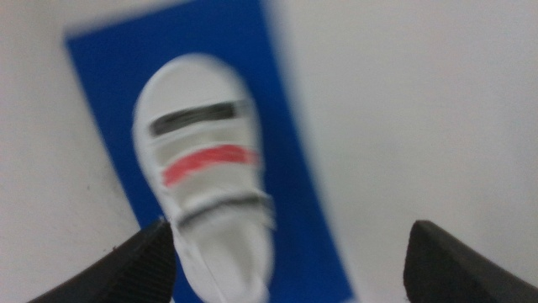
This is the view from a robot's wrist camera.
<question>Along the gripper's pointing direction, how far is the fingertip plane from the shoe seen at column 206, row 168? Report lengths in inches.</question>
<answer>approx. 1.6 in</answer>
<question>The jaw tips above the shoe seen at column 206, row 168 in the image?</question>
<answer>no</answer>
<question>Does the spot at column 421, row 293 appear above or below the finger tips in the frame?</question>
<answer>below</answer>
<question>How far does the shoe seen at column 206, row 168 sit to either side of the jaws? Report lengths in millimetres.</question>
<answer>31 mm left</answer>
